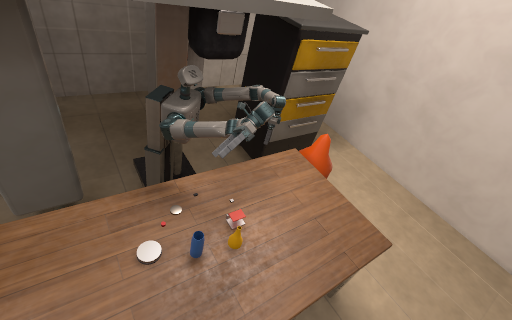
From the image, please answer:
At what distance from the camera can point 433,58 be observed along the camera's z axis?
10.372 feet

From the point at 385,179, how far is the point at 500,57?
6.168 ft

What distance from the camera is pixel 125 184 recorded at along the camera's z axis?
2.731 meters

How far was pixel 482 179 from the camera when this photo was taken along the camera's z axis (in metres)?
3.022

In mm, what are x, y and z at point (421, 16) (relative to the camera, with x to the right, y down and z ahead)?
(2018, -1750, 3170)

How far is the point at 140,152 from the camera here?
3132 millimetres

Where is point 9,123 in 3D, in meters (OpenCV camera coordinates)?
(-1.582, -0.234, 1.669)

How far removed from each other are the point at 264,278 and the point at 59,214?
117.6cm

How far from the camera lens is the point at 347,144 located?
171.43 inches

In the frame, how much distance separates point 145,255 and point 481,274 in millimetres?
3542

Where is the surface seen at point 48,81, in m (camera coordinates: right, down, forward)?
(-1.325, -0.501, 1.661)

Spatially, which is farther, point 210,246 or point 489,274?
point 489,274

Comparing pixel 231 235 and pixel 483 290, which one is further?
pixel 483 290

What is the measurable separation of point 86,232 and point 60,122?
0.942 meters

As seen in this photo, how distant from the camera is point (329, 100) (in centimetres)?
308.3

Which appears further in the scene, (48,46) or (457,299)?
(48,46)

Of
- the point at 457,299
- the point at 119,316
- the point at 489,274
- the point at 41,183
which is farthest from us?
the point at 489,274

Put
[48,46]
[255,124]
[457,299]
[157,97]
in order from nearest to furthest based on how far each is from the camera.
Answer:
[255,124] → [157,97] → [457,299] → [48,46]

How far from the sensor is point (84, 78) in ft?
11.843

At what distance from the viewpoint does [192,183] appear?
1808 millimetres

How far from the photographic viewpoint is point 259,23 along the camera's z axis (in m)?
2.610

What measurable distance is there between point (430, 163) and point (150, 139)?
3.458m

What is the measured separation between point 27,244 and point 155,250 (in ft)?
1.977
